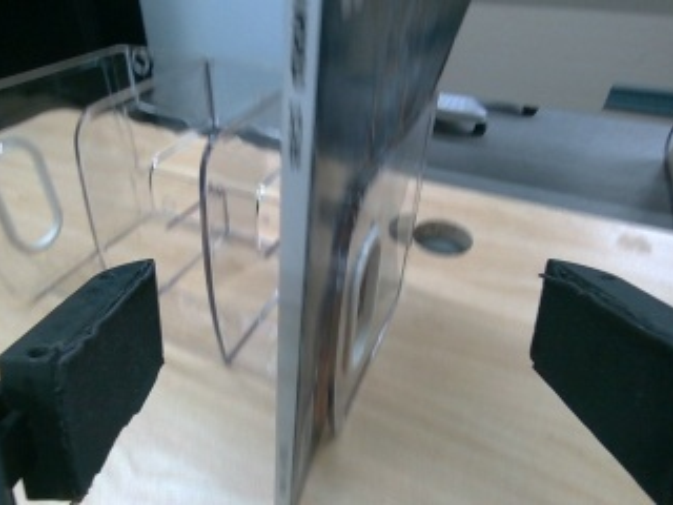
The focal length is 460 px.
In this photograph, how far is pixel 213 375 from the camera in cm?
27.3

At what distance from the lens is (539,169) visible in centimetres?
173.8

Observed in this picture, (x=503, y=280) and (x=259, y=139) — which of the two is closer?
(x=259, y=139)

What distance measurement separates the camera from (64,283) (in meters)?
0.330

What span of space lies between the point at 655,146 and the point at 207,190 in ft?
7.132

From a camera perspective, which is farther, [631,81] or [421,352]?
[631,81]

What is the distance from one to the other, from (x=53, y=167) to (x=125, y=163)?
3.30 inches

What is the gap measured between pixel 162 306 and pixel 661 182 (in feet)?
6.221

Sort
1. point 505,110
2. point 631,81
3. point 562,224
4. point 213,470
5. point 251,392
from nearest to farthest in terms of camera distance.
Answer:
point 213,470, point 251,392, point 562,224, point 631,81, point 505,110

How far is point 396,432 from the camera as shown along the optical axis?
0.251m

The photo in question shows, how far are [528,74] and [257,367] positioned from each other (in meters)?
1.338

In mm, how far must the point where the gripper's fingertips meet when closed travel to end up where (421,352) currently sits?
198

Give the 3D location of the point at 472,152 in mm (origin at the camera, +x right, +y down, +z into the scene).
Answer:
(530, -393, 1834)

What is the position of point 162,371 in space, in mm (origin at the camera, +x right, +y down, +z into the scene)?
(-107, 73, 274)

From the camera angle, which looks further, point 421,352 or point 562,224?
point 562,224

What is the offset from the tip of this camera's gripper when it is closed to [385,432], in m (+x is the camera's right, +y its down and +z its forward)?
(0.025, 0.091, 0.137)

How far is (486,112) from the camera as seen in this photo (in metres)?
2.109

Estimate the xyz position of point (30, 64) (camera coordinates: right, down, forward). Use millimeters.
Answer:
(-1003, -618, 1424)

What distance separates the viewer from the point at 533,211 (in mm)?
423

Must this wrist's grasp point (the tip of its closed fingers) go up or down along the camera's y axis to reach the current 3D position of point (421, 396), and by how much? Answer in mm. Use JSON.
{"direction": "down", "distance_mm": 77}

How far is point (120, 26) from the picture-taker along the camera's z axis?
1505mm

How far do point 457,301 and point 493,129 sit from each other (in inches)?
72.30

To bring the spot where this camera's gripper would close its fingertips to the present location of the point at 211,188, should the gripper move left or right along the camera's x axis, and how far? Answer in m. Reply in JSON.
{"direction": "left", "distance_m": 0.061}

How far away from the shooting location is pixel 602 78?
1276mm

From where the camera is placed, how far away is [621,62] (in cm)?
123.9

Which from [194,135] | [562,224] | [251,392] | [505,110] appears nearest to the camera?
[251,392]

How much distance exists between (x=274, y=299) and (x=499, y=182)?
4.933ft
